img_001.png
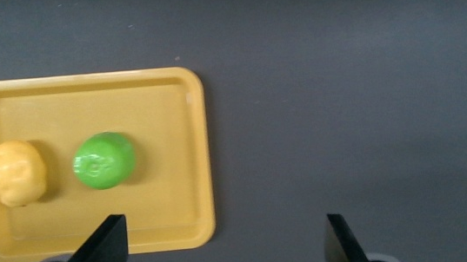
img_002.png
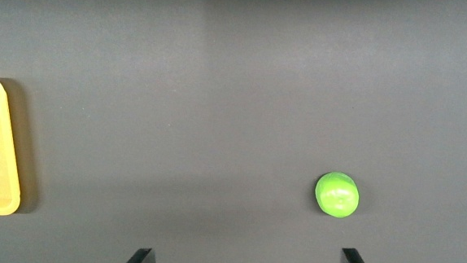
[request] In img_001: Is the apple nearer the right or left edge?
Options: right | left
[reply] left
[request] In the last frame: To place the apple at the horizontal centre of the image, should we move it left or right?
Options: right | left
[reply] left
